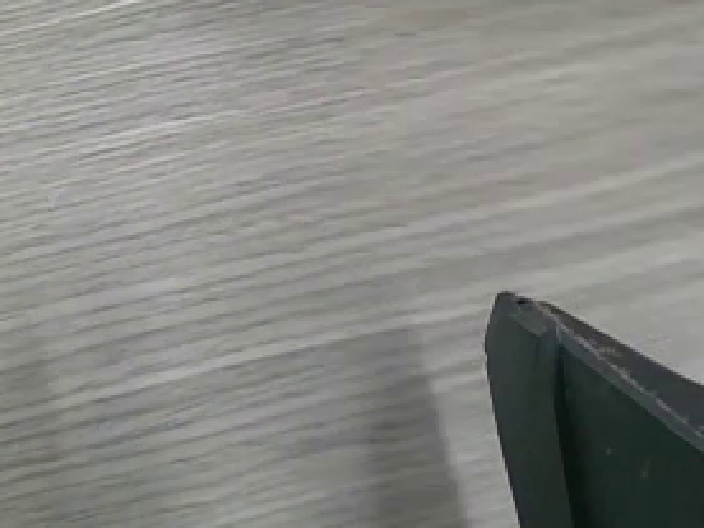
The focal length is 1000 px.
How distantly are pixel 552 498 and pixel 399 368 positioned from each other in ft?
0.206

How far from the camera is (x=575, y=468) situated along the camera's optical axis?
12.8cm

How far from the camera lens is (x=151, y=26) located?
0.734 feet

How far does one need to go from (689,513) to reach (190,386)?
4.43 inches

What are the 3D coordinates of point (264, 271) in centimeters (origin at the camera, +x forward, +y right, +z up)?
(20.2, -1.8, -0.1)

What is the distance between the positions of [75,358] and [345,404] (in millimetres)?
53

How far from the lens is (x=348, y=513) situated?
0.606 ft

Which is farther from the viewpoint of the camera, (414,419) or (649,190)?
(649,190)

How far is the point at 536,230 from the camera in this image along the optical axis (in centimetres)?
21.0

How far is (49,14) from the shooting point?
0.733 ft

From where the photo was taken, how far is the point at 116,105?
0.706 ft

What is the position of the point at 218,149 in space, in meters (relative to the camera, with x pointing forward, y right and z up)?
(0.212, -0.029, 0.025)

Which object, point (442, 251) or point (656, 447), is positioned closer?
point (656, 447)

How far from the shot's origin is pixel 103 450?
0.608 feet

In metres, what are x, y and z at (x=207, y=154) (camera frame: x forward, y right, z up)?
(0.212, -0.031, 0.024)

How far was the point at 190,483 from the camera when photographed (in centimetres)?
18.4

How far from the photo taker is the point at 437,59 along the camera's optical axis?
0.737ft

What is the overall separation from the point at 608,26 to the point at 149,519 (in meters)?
0.146

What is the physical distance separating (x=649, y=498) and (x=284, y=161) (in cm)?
12.3

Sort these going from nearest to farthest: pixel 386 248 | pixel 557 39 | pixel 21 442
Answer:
pixel 21 442, pixel 386 248, pixel 557 39

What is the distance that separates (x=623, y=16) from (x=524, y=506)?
0.421ft

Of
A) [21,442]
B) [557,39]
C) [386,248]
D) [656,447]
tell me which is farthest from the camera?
[557,39]
